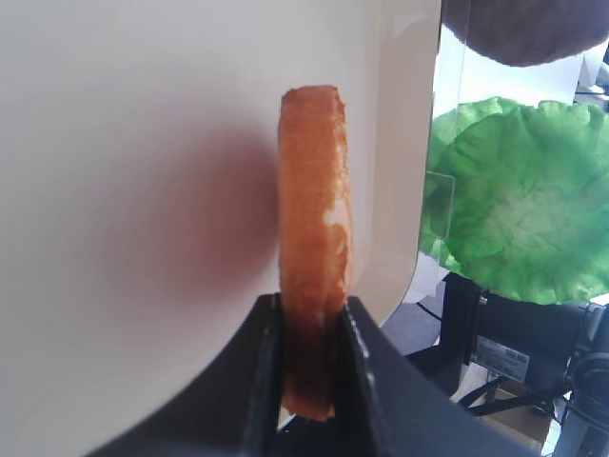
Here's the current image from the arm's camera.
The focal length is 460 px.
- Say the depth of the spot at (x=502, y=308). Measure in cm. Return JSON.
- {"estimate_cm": 44.5}
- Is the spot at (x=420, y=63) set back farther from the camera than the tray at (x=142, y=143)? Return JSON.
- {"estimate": true}
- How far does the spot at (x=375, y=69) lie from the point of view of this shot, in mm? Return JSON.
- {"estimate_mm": 213}
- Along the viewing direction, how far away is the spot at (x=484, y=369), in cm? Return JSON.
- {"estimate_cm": 50.7}
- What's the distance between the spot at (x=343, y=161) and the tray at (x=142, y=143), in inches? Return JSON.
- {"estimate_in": 2.4}
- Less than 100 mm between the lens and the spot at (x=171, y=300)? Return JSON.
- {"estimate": false}
